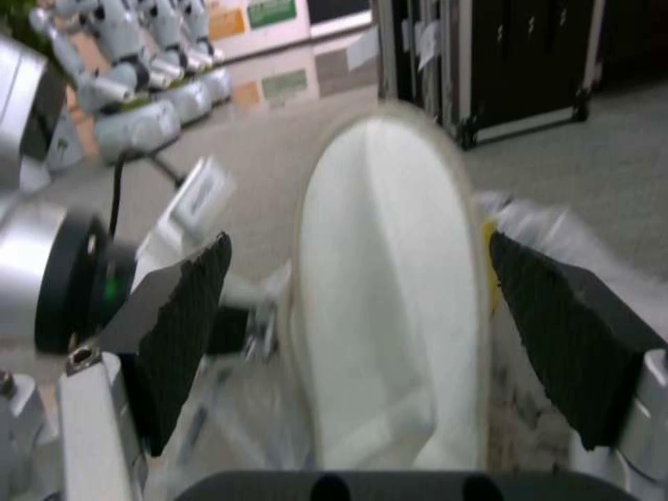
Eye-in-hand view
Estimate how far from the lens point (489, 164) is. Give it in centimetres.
116.2 centimetres
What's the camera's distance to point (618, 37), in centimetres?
129.0 centimetres
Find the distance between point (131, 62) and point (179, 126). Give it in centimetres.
47.8 centimetres
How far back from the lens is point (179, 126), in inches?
105.4 inches
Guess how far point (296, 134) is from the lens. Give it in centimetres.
195.3 centimetres
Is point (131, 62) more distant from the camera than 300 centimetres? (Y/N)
N
